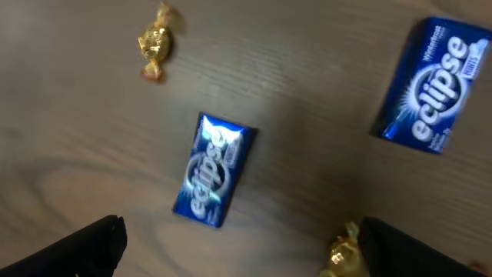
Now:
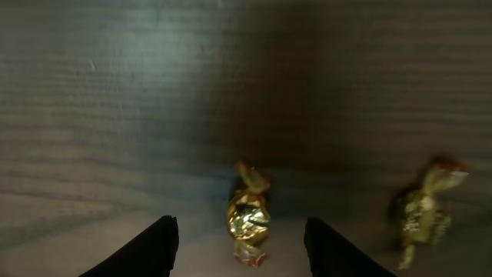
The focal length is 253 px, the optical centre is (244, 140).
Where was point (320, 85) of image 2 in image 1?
[408, 190]
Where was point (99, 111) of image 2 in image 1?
[276, 160]
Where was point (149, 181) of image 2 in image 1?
[284, 209]
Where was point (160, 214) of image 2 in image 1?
[280, 232]
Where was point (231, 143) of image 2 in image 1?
[344, 204]
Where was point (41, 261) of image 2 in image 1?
[187, 235]
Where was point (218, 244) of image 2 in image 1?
[307, 266]
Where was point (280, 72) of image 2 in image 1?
[387, 175]
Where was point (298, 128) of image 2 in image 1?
[387, 210]
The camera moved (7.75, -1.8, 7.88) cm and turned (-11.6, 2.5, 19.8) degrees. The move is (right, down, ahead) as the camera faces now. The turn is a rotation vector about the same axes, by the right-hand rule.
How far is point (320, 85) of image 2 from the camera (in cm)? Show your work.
Match in image 1: (408, 190)
Lens distortion: small
With the camera's turn undone = (408, 190) rotated by (11.6, -2.5, -19.8) degrees = (392, 84)
Disparity in x = 392 − 320 = 72 px
Pixels from centre = 392 − 244 = 148 px
Depth = (focal length × move right − pixels from centre × move ahead) ÷ disparity = (253 × 7.75 − 148 × 7.88) ÷ 72 = (1960.75 − 1166.24) ÷ 72 = 794.51 ÷ 72 = 11.0 cm
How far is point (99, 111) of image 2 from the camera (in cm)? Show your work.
Match in image 1: (276, 160)
Lens distortion: small
With the camera's turn undone = (276, 160) rotated by (11.6, -2.5, -19.8) degrees = (261, 99)
Disparity in x = 261 − 99 = 162 px
Pixels from centre = 261 − 244 = 17 px
Depth = (focal length × move right − pixels from centre × move ahead) ÷ disparity = (253 × 7.75 − 17 × 7.88) ÷ 162 = (1960.75 − 133.96) ÷ 162 = 1826.79 ÷ 162 = 11.3 cm
